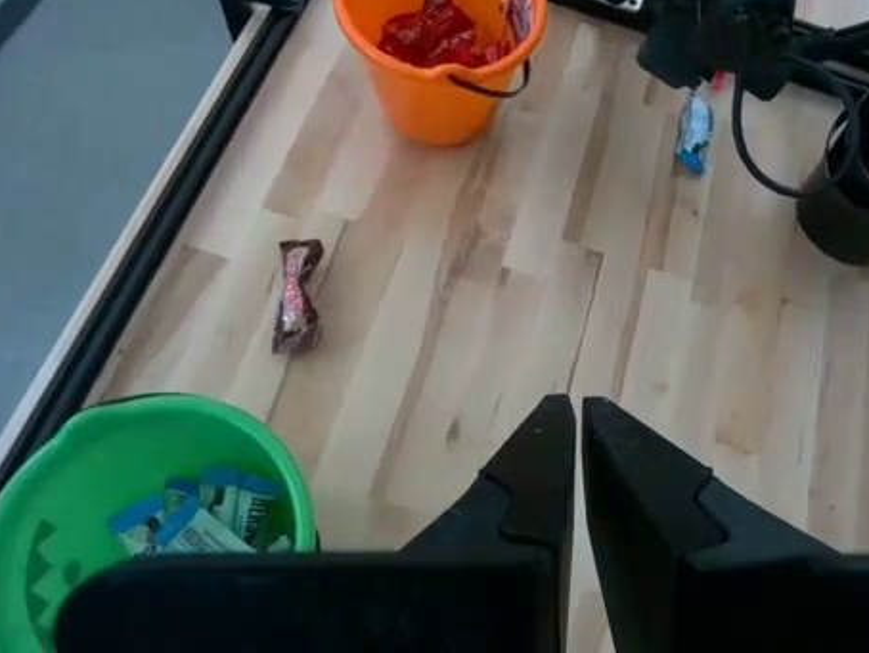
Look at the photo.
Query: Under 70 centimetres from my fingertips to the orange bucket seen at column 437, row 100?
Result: yes
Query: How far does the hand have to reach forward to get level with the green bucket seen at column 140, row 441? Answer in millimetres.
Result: about 228 millimetres
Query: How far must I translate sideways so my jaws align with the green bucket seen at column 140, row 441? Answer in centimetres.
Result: 24.3 centimetres left
